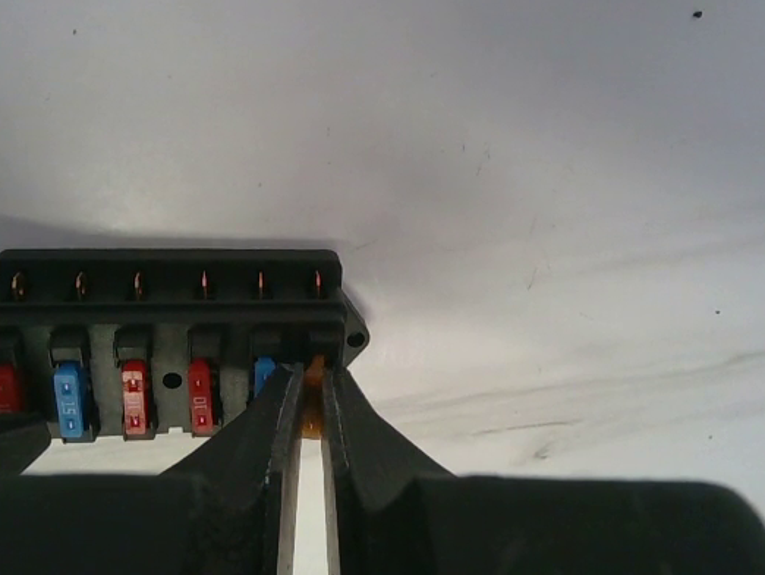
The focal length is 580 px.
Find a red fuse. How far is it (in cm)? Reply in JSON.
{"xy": [6, 393], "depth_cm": 13.4}
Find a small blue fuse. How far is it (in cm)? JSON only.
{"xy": [72, 374], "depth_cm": 13.4}
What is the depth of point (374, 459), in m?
0.09
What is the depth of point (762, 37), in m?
0.16
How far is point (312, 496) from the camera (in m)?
0.21
